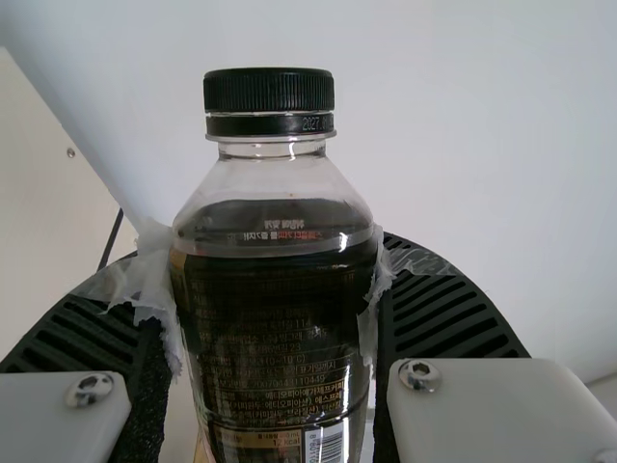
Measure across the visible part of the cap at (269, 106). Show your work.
Real size ≈ 1.6 cm
Endpoints: (268, 68), (270, 135)
Apparent size = √((270 − 268)² + (135 − 68)²) = 67 px
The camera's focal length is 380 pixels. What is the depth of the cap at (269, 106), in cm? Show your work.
Distance from the camera = focal length × real size / apparent size = 380 × 1.6 / 67 = 9.1 cm
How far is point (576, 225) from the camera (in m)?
0.685
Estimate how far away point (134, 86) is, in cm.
54.7
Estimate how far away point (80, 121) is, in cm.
57.9
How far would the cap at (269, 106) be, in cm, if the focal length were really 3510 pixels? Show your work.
Distance from the camera = focal length × real size / apparent size = 3510 × 1.6 / 67 = 83.8 cm
